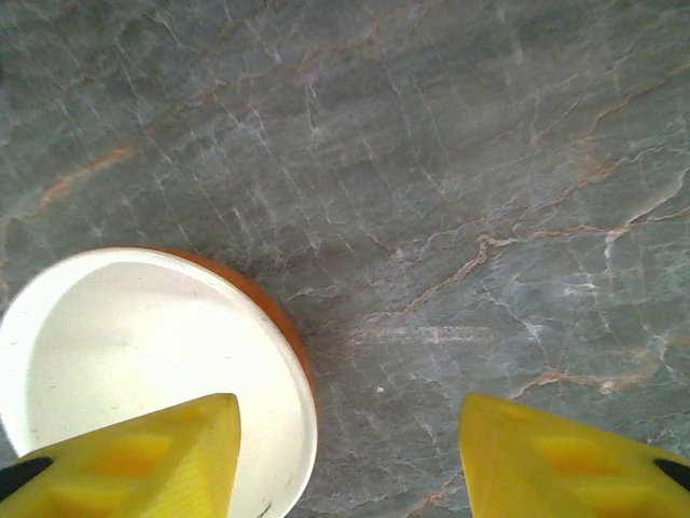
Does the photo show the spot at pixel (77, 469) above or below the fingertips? Below.
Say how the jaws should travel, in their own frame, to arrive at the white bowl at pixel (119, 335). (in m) 0.100 left, 0.038 down, 0.080 forward
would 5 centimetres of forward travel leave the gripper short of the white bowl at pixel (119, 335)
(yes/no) Yes.
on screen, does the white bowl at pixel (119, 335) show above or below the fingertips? Above.
